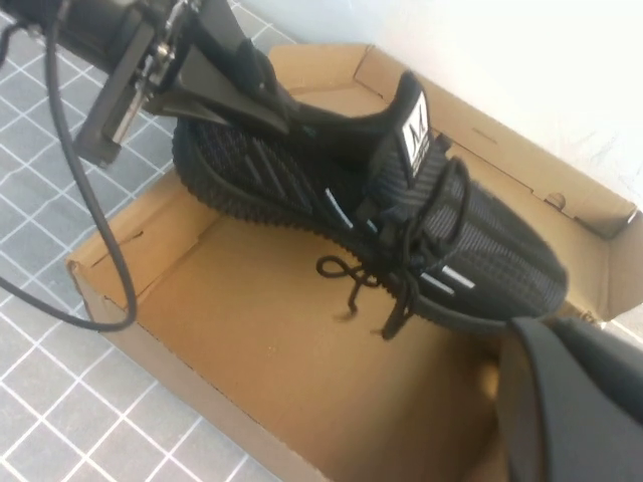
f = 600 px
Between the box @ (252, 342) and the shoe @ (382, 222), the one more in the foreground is the shoe.
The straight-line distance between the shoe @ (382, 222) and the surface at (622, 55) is 32 cm.
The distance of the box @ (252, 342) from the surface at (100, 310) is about 14 cm.
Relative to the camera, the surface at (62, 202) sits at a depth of 57 cm.
